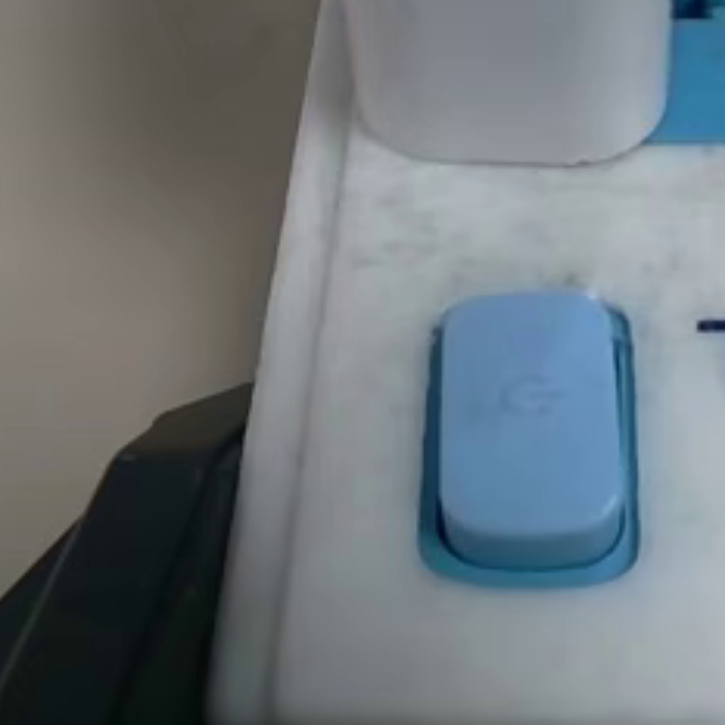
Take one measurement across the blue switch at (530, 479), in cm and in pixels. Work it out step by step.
True span ≈ 1.8 cm
Edge pixels: (530, 294), (530, 586)
Apparent span = 586 − 294 = 292 px
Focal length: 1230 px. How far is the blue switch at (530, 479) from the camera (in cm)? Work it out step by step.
Distance from the camera = focal length × true span ÷ apparent span = 1230 × 1.8 ÷ 292 = 7.6 cm
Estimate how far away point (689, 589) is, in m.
0.071
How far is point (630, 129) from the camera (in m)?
0.088
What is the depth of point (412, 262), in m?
0.084
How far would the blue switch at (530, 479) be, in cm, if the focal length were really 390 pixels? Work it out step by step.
Distance from the camera = focal length × true span ÷ apparent span = 390 × 1.8 ÷ 292 = 2.4 cm
